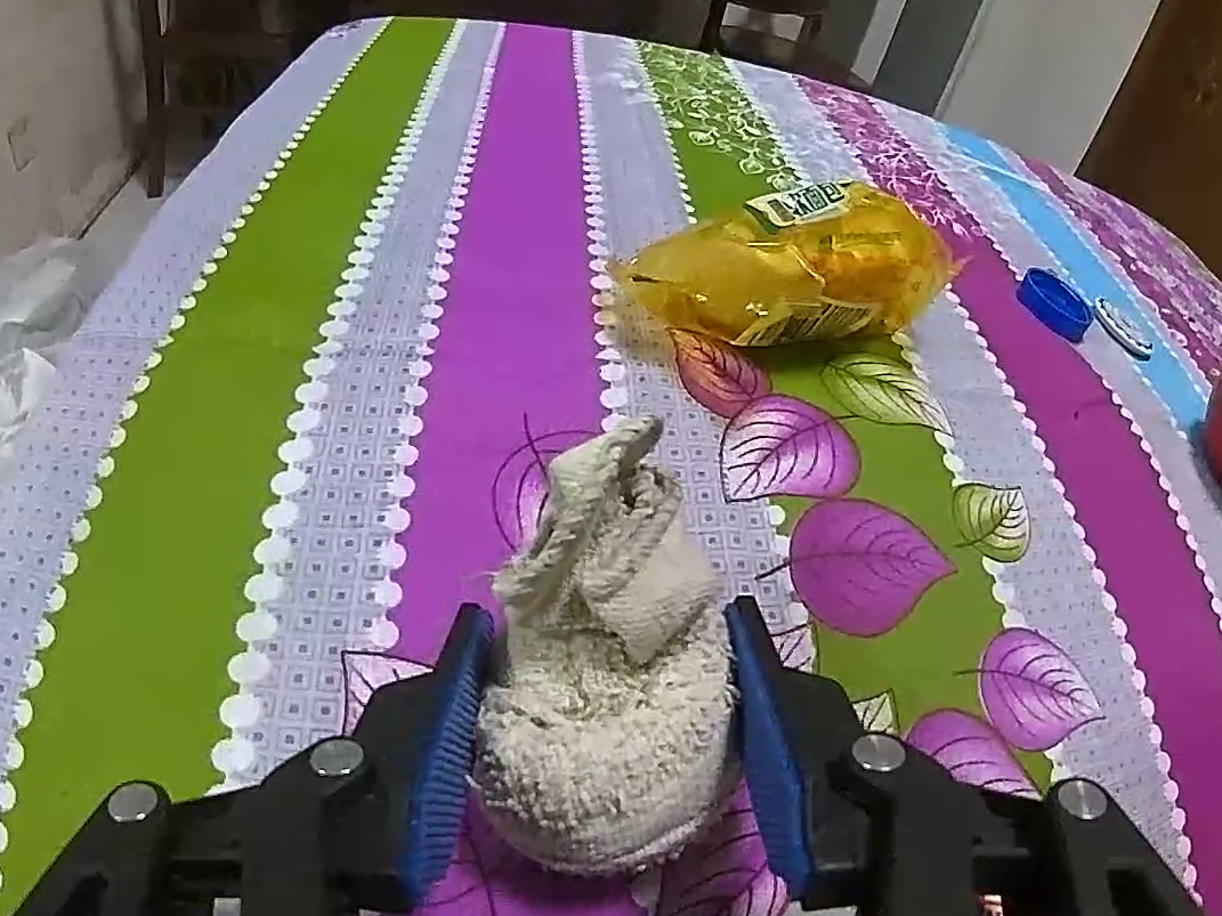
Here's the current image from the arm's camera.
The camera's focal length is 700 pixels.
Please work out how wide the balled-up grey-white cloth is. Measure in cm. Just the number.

3.4

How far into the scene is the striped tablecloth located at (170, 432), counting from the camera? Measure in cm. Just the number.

13.7

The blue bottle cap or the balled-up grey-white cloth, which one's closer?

balled-up grey-white cloth

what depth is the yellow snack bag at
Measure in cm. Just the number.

17.8

